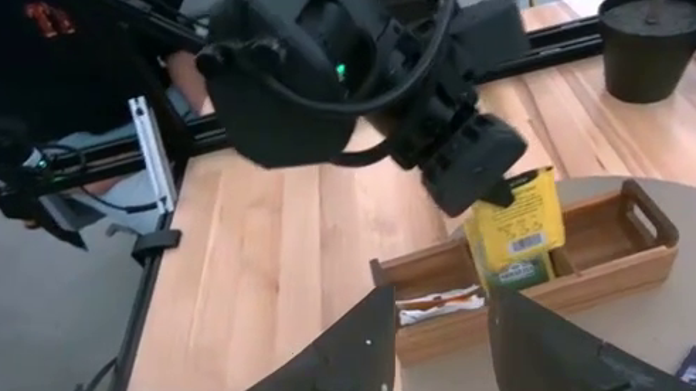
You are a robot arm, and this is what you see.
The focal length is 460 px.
Query: is the claw on the right of the wooden tray seen at (620,245)? True or false?
Result: false
Query: where is the yellow-green sachet seen at (518,231) relative to the wooden tray seen at (620,245) in camera left/right, up/down, forward/back terms? (Unit: centimeters)
Result: 11.0 cm to the left, 1.4 cm up and 6.0 cm back
